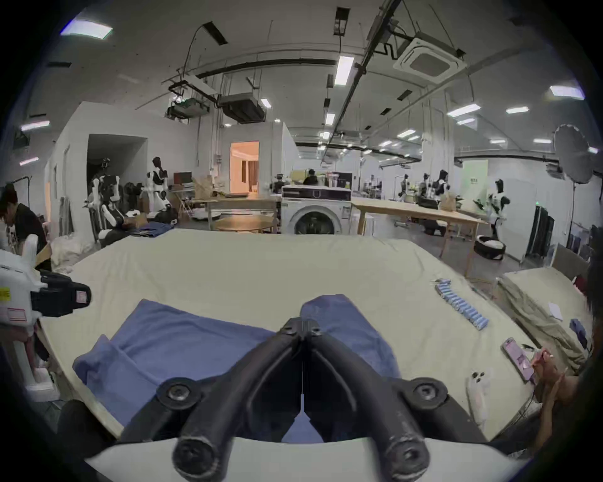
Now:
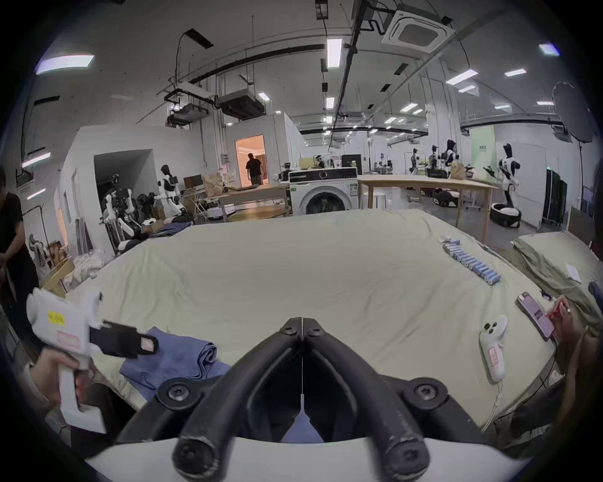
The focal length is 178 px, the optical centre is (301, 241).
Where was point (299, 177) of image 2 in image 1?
[292, 193]
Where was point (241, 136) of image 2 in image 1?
[238, 140]
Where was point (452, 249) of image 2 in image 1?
[443, 291]
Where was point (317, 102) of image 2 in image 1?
[317, 116]
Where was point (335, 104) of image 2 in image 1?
[335, 121]
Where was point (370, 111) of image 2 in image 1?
[367, 132]
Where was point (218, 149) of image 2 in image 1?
[213, 149]
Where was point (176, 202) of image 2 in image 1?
[163, 197]
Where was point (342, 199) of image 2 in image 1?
[332, 221]
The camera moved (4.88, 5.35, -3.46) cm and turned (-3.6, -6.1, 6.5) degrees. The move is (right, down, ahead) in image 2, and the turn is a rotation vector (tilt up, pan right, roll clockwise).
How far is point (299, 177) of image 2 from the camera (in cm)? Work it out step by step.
In image 1: (292, 193)
Lens distortion: small
Without the rotation = (292, 193) rotated by (3.6, 6.1, -6.5) degrees = (305, 181)
Shift in x = 305 − 299 = 6 px, too small to triangulate
Estimated depth ≈ 144.2 cm
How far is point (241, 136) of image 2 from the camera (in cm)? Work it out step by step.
In image 1: (238, 140)
Lens distortion: too large to triangulate
Estimated depth ≈ 560.6 cm
